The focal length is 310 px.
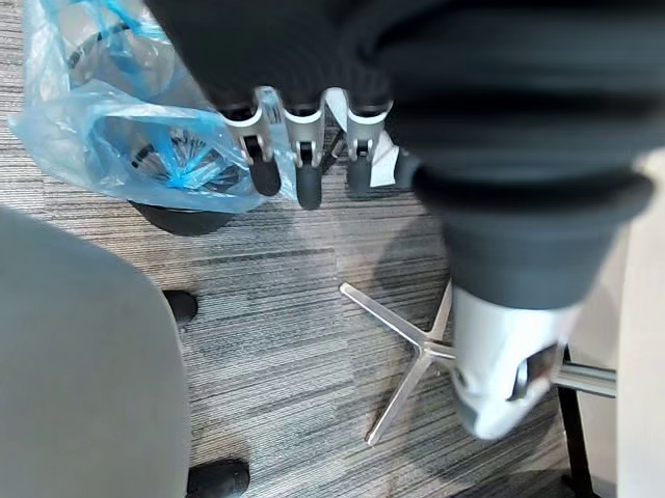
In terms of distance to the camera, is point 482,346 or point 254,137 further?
point 254,137

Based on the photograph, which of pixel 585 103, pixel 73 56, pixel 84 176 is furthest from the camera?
pixel 73 56

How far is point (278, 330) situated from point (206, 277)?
0.16 meters

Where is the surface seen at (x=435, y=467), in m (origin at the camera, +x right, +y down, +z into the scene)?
(0.209, 0.473, 0.704)

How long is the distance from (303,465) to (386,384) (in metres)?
0.22

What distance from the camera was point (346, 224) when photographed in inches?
26.66

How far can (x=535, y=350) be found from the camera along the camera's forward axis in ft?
0.19

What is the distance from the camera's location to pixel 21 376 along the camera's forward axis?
0.274ft

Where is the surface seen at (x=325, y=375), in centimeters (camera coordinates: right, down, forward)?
(-3.4, 23.5, 62.3)

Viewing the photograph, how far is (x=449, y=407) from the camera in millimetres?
736

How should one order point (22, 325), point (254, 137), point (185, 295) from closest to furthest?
1. point (22, 325)
2. point (254, 137)
3. point (185, 295)

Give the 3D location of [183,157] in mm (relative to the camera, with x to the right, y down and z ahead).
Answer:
(-266, -167, 522)

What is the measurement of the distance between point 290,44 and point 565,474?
3.992ft

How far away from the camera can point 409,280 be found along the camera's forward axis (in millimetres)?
730

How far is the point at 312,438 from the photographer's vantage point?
1.969 ft

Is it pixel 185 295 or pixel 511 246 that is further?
pixel 185 295

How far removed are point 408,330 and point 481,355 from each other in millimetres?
609

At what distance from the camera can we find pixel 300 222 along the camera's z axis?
63.4cm

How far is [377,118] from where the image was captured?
134mm

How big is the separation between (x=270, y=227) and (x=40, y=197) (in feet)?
1.13

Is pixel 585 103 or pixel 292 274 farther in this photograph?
pixel 292 274

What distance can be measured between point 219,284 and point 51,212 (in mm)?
262

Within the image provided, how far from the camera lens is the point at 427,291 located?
748 millimetres
